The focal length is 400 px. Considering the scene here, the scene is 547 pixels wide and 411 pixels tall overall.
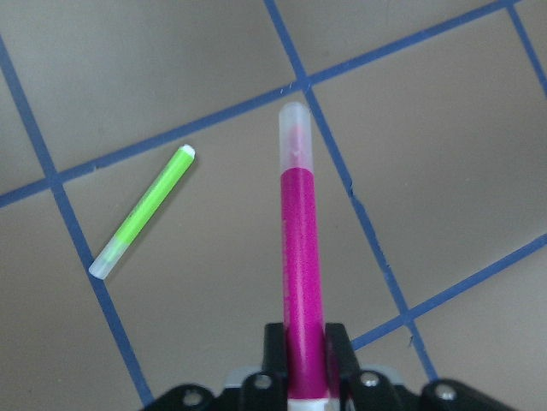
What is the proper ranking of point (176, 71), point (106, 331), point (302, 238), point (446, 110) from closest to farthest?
point (302, 238), point (106, 331), point (176, 71), point (446, 110)

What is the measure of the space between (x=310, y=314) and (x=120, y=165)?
0.26 metres

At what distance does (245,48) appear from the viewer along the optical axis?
0.37 m

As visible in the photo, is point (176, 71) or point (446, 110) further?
point (446, 110)

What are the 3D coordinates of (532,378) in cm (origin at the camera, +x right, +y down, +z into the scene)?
(25.0, 16.8, 38.3)

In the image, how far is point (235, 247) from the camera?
357 mm

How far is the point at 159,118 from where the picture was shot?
35.7 centimetres

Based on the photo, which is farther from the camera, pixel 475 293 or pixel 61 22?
pixel 475 293

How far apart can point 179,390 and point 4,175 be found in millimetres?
316

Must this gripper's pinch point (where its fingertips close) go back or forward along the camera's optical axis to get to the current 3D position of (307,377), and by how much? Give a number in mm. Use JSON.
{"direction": "back", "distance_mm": 21}

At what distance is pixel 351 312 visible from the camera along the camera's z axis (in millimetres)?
366

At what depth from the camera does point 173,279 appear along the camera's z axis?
1.140 feet

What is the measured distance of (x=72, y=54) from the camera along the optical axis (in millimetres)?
352

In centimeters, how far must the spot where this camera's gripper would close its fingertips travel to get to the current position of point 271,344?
2.6

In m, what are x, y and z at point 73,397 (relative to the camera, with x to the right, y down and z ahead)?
(-0.169, 0.160, 0.330)

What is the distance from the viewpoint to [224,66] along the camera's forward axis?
369 millimetres

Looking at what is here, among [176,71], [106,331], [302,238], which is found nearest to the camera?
[302,238]

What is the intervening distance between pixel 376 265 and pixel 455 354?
0.12 m

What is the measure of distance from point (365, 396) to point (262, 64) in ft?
1.07

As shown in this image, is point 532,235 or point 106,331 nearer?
point 106,331

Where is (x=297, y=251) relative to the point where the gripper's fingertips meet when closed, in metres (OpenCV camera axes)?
(-0.003, -0.039, 0.001)

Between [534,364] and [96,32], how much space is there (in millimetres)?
518

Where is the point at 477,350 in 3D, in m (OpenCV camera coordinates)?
(0.193, 0.138, 0.379)

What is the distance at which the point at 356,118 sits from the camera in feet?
1.25

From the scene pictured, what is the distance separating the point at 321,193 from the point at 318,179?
0.01 metres

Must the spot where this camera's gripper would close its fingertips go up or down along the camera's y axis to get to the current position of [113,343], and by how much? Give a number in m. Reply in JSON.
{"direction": "down", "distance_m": 0.060}

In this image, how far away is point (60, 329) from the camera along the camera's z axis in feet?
1.09
